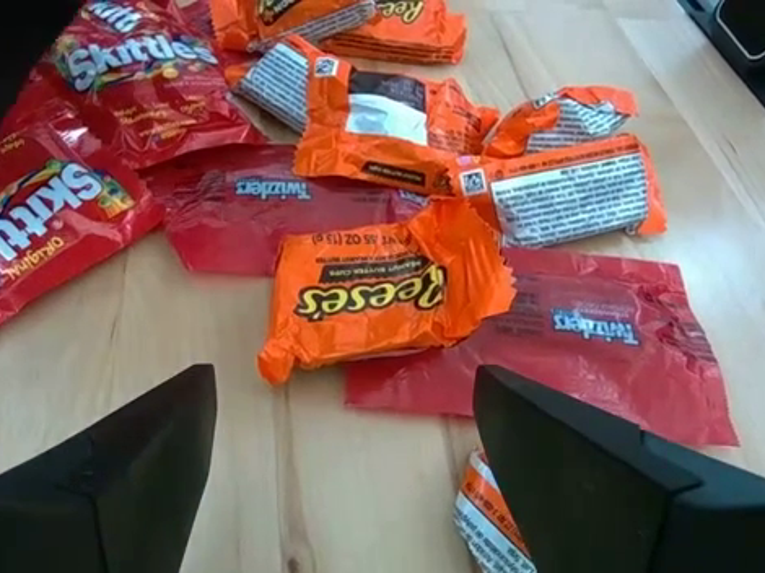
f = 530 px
In the frame, is the orange packet at (x=388, y=287) right or left of the jaws?
right
Moving left or right — which one takes the gripper away from the red candy packet at (x=598, y=334)?
left
If we drive the gripper forward 9.8 centimeters, do the fingertips stop short of the point where they'd be even with the orange packet at (x=388, y=287)?
no
